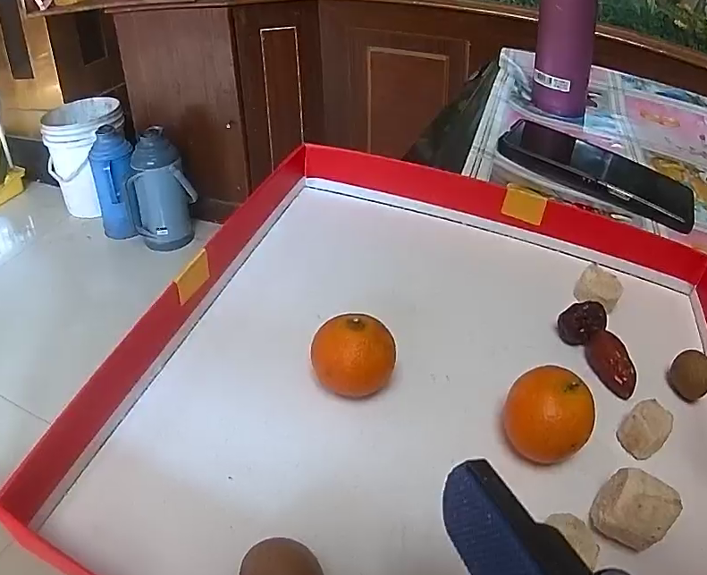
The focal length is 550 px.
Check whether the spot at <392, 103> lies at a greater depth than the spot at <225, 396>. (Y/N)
Y
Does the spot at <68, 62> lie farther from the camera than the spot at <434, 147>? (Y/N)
Y
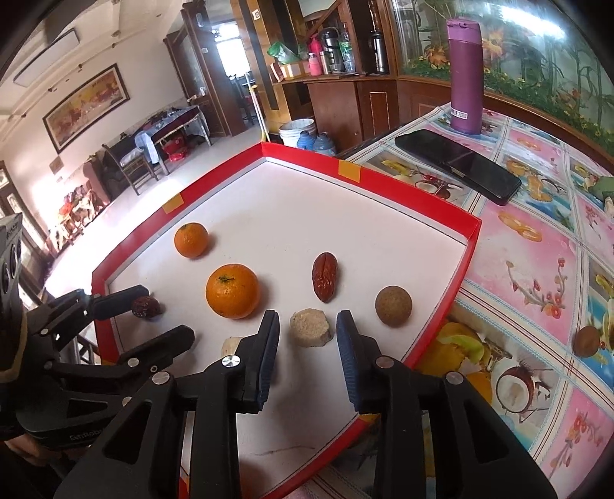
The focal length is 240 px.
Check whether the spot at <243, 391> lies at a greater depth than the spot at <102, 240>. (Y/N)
N
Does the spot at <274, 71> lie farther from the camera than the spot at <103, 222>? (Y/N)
N
